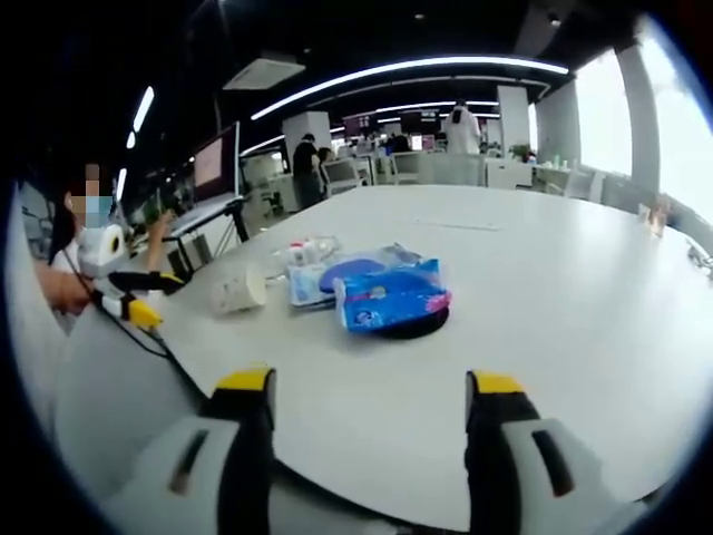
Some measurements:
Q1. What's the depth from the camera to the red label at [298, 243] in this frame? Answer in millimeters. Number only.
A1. 428

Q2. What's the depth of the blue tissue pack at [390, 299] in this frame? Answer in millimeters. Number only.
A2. 276

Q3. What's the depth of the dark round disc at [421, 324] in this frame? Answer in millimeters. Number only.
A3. 261

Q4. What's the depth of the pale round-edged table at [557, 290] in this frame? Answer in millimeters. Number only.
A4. 276

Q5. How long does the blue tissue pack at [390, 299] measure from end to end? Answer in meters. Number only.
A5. 0.134

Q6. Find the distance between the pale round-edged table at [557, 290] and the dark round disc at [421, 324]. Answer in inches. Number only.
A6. 9.4

